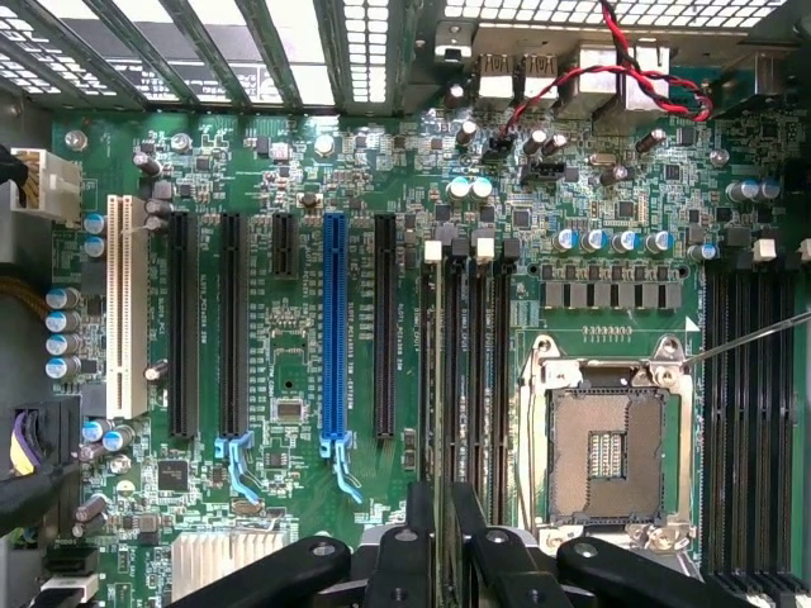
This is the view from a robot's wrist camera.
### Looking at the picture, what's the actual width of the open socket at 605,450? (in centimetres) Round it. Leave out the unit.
5

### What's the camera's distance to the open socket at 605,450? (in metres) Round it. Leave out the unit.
0.21

